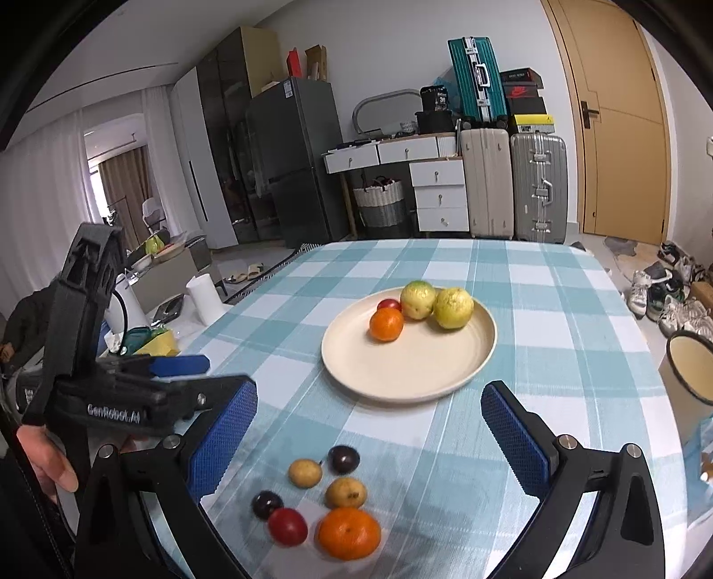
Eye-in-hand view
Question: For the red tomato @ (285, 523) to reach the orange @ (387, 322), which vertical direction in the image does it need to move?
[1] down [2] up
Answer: 2

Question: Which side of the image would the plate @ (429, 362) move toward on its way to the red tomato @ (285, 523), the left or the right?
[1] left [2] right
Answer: 1

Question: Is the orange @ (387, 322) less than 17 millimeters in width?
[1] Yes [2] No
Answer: 2

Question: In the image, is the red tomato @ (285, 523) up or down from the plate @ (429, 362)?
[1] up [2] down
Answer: 2

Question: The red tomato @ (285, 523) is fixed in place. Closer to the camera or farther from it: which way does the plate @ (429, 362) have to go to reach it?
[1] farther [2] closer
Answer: 2

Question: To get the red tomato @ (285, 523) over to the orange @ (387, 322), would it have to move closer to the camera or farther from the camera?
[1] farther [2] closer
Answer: 1

